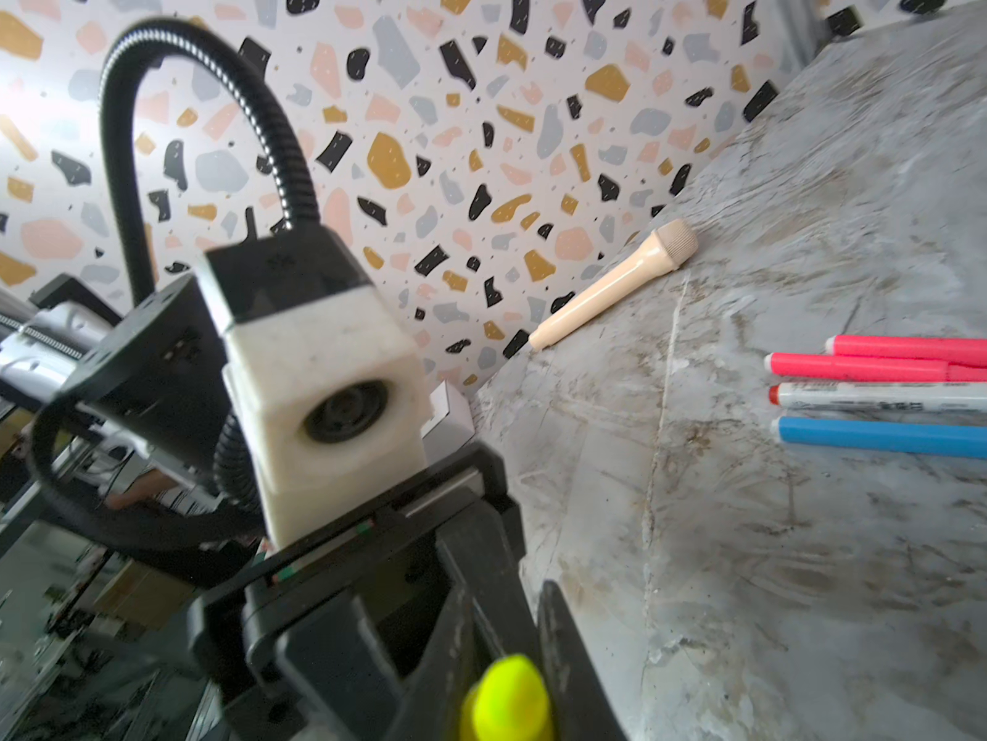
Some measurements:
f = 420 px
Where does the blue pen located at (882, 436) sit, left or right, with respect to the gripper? I'm going with right.
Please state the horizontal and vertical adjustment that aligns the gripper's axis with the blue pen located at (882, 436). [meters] To line the gripper up with the blue pen located at (882, 436) in its own frame, it should move 0.211 meters to the right and 0.048 meters down.
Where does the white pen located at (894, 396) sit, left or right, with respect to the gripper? I'm going with right.
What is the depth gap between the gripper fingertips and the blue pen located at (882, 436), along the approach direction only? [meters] 0.132 meters in the pointing direction.
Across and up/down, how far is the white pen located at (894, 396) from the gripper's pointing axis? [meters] It's 0.223 meters to the right and 0.032 meters down.
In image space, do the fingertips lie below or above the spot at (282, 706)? The fingertips appear above the spot at (282, 706) in the image.
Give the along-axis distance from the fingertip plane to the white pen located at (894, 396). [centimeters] 14.6 centimeters.
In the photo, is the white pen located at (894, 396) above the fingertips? Yes.
